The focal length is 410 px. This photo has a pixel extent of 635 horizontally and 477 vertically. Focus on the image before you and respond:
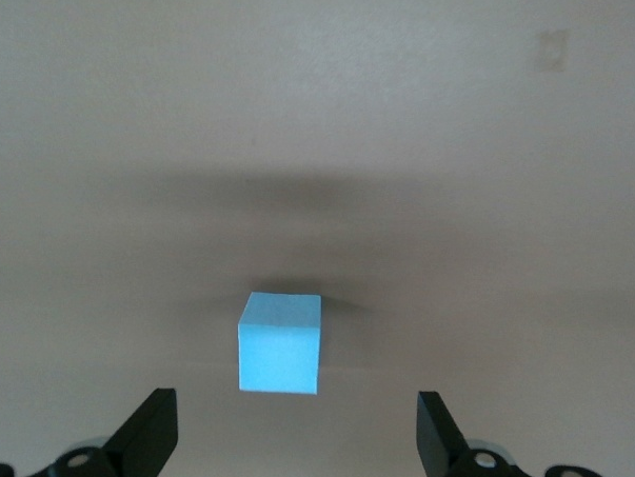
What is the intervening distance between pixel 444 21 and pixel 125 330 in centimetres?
36.4

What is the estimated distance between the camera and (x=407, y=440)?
40.2cm

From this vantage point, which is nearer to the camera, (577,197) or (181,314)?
(577,197)

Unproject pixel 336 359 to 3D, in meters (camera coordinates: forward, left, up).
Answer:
(0.375, -0.018, -0.112)

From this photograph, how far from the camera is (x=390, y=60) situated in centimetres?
29.5

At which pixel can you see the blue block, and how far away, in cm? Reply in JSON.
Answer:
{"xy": [281, 343], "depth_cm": 29.8}

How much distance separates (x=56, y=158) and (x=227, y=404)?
0.863 feet

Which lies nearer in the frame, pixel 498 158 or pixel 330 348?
pixel 498 158

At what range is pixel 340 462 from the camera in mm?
413

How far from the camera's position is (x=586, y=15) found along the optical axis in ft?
0.926

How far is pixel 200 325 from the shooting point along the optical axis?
1.204 feet

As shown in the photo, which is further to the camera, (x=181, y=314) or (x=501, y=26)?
(x=181, y=314)

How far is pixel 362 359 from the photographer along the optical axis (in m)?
0.374

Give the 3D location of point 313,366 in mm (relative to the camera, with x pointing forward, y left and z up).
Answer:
(303, 3, -96)

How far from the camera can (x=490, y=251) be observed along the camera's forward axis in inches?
13.32

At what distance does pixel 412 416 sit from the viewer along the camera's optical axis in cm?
39.3

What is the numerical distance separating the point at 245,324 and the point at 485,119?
235mm

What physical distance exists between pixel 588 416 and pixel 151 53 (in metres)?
0.503
